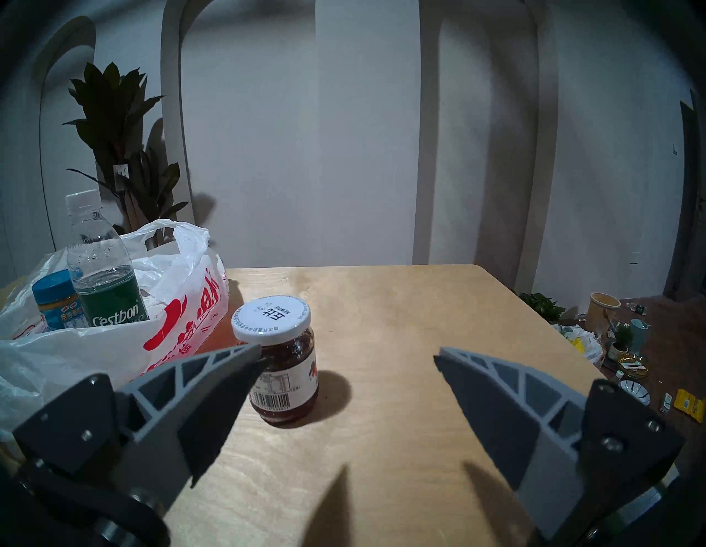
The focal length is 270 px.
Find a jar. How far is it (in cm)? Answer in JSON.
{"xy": [275, 323], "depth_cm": 17.8}
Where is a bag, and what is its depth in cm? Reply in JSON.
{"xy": [185, 283], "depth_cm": 26.0}
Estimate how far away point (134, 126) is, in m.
1.08
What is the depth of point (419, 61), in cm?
115.3
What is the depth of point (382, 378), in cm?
25.2
